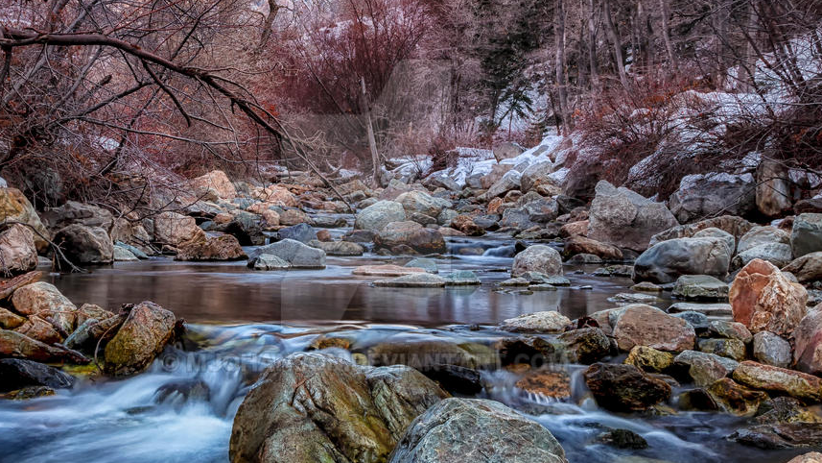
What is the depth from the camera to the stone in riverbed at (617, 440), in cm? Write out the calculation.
Edge pixels: (592, 441), (649, 447)
True size across the line of sight ≈ 29.0 cm
Apparent size = √((649 − 592)² + (447 − 441)²) = 57 px
Focal length ≈ 810 px
Depth = focal length × true size ÷ apparent size = 810 × 29.0 ÷ 57 = 412.1 cm
